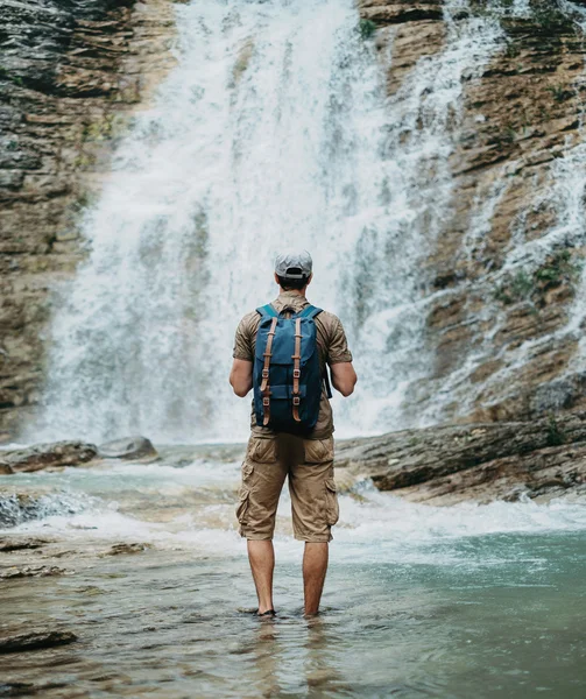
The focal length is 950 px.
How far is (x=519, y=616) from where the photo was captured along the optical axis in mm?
4375

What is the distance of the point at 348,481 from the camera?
11172 millimetres

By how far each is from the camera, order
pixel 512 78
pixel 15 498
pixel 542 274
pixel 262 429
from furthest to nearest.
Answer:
pixel 512 78, pixel 542 274, pixel 15 498, pixel 262 429

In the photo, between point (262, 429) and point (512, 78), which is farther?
point (512, 78)

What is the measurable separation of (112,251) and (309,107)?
5743mm

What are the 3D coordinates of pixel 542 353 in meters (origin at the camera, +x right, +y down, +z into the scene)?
(4.34, 0.07, 16.48)

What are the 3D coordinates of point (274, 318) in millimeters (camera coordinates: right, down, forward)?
(-88, -145, 4453)

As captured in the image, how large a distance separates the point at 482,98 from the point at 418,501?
1233 cm

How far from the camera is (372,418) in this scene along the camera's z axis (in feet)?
57.2

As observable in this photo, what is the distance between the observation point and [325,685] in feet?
10.4

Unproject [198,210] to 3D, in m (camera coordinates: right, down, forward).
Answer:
(-2.14, -3.15, 21.42)

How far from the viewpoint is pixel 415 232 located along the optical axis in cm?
1947

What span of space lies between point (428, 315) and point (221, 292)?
184 inches

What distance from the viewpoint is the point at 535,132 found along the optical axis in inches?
799

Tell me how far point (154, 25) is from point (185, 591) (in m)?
22.8

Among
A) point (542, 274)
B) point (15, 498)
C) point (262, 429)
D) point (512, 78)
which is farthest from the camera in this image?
point (512, 78)

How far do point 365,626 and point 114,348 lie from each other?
16.3 meters

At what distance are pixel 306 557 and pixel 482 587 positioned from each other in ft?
4.57

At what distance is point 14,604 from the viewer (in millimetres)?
4723

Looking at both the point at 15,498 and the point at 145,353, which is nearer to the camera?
the point at 15,498

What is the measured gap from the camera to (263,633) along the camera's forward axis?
4027 mm

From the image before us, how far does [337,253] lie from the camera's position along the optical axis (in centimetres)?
1981

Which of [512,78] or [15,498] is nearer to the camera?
[15,498]
